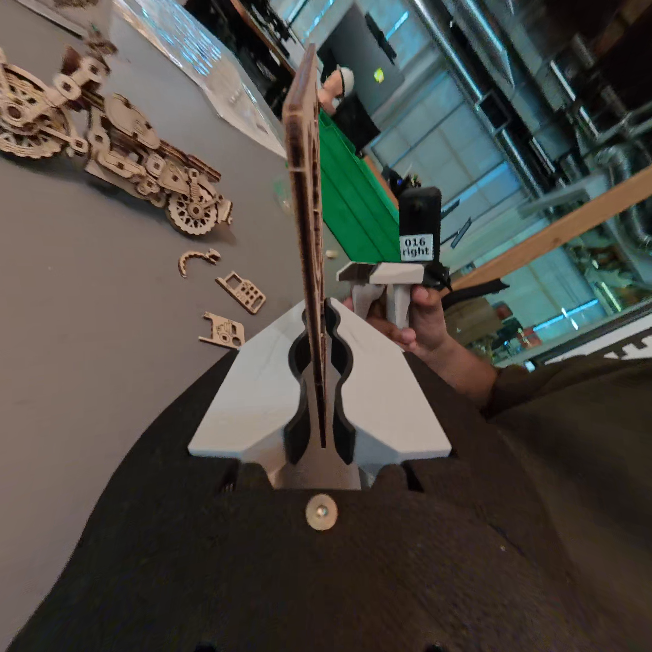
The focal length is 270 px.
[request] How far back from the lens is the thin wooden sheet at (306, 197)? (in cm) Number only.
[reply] 5.4
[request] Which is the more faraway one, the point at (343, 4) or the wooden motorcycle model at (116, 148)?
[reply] point at (343, 4)
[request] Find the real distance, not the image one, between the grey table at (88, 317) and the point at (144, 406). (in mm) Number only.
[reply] 48
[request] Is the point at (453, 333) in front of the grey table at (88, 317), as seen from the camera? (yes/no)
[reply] No.
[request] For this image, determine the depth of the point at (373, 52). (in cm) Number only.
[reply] 455.3
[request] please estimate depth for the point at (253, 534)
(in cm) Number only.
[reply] 4.7
